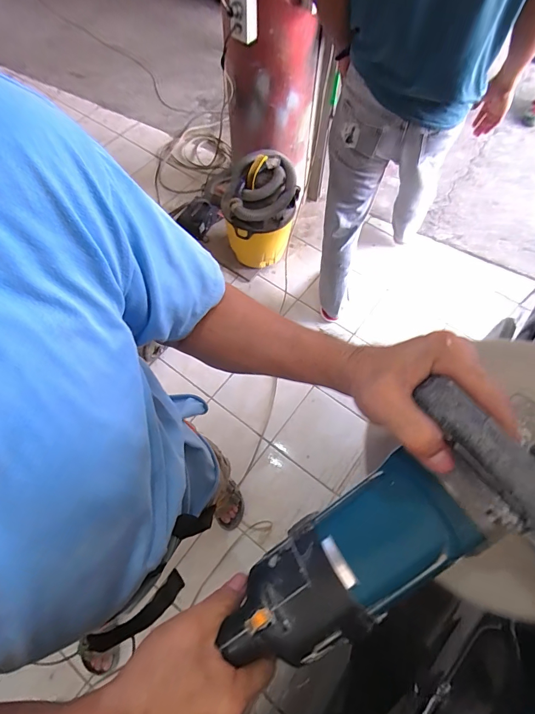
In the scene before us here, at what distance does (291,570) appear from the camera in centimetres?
28.6

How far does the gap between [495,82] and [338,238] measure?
59.5 cm

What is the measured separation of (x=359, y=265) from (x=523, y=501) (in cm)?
170.7

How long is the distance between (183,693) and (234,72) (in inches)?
67.01

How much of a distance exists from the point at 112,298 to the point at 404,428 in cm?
21.8

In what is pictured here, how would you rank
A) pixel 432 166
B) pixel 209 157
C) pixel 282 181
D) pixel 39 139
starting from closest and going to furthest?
pixel 39 139 < pixel 432 166 < pixel 282 181 < pixel 209 157

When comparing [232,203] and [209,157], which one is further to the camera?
[209,157]

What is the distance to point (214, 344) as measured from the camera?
0.392 metres

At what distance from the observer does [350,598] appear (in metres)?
0.267

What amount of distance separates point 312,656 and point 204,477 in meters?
0.308

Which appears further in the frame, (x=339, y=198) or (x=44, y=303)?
(x=339, y=198)

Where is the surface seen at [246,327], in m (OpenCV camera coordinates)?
(-0.022, -0.031, 0.386)

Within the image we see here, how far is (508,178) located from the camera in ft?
6.684

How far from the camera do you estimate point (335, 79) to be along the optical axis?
1.368 meters

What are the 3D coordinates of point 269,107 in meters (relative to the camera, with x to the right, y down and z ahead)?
(0.007, -0.956, 1.442)

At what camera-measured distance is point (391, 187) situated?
2.013 meters

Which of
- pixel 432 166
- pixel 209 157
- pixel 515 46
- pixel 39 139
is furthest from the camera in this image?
pixel 209 157

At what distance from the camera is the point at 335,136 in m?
1.135

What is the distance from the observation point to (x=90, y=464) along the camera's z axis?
10.58 inches

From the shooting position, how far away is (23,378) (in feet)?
0.693

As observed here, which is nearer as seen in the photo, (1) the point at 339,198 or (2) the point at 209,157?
(1) the point at 339,198

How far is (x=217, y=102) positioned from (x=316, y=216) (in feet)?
3.170

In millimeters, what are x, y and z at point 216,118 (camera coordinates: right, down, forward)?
(-294, -1380, 2183)
